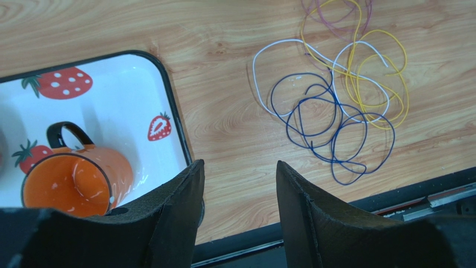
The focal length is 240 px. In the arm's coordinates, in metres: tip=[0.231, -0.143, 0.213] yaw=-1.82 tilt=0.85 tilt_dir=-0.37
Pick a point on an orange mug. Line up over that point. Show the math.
Orange mug: at (78, 181)
Spot straight below the gripper: (222, 143)
Error right in the image ≈ -0.193 m
Error up in the image ≈ -0.051 m
Image right, in the arm's axes = (cos(yaw), sin(yaw)) = (cos(-1.82), sin(-1.82)) = (-0.247, -0.969)
Image up, in the arm's axes = (-sin(yaw), cos(yaw)) = (0.969, -0.247)
Move = error right × image right + error up × image up = -0.193 × (-0.247, -0.969) + (-0.051) × (0.969, -0.247) = (-0.002, 0.200) m
Target = tip + move = (0.231, -0.143) + (-0.002, 0.200) = (0.229, 0.057) m
Distance to move = √((-0.002)² + 0.200²) = 0.200 m
Already lined up (within 0.02 m)? 0.200 ≥ 0.02, so no
